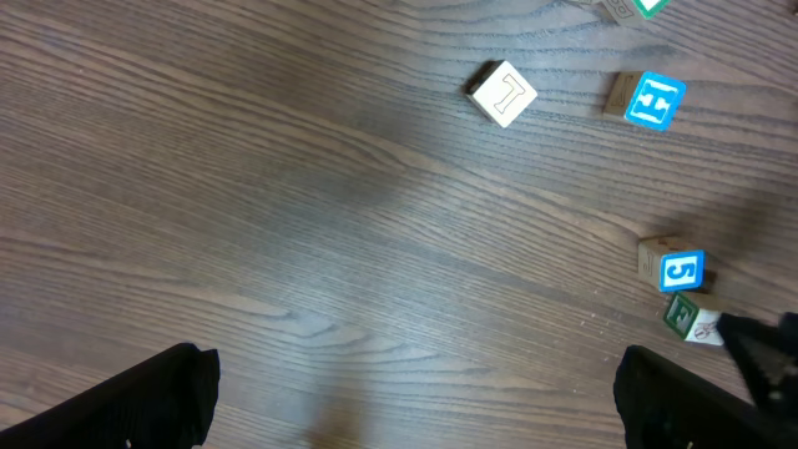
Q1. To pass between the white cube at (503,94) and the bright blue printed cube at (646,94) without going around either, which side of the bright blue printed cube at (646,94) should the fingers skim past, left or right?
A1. Left

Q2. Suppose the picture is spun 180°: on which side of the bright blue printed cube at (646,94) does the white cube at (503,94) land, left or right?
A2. Right

